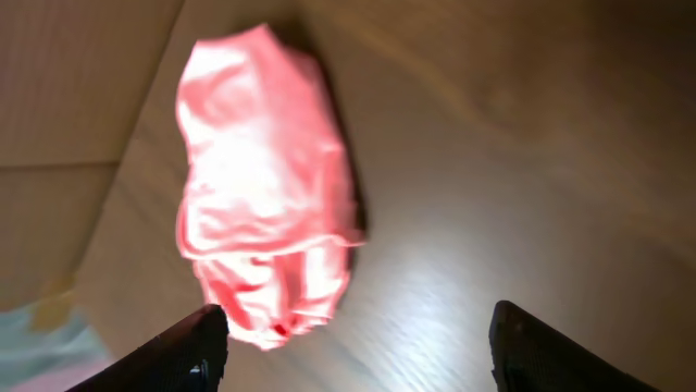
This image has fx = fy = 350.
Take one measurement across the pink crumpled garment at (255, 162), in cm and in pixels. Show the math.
Physical size ≈ 21.8 cm
Edge pixels: (223, 37), (300, 333)
Apparent size = √((300 - 223)² + (333 - 37)²) = 306 px
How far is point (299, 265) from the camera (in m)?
0.244
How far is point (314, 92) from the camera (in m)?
0.229
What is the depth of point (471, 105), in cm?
20.8
